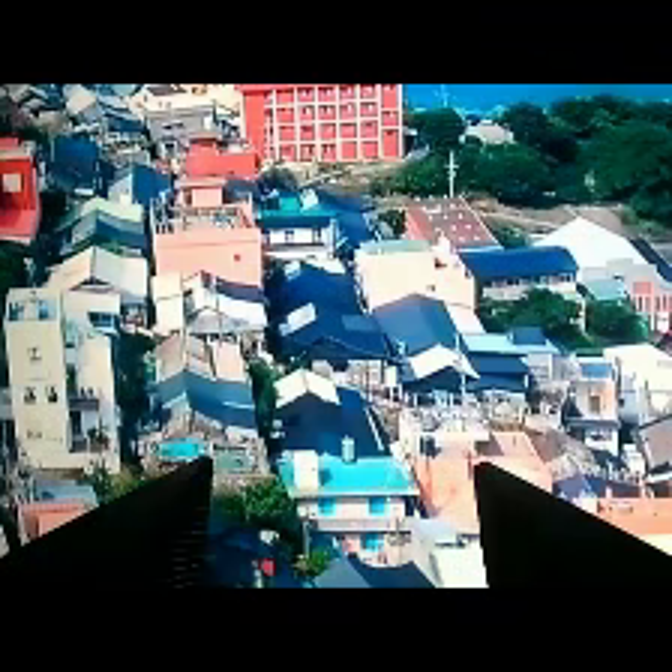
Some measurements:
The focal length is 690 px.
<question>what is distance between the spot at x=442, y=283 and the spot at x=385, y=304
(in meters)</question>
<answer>Around 0.038 m.</answer>
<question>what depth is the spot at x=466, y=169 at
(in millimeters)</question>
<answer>Somewhere near 430 mm.</answer>
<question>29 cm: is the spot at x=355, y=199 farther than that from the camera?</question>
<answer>Yep.</answer>
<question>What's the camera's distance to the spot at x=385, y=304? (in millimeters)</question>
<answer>Looks like 445 mm.</answer>
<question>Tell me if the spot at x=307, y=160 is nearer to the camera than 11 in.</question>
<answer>Nope.</answer>
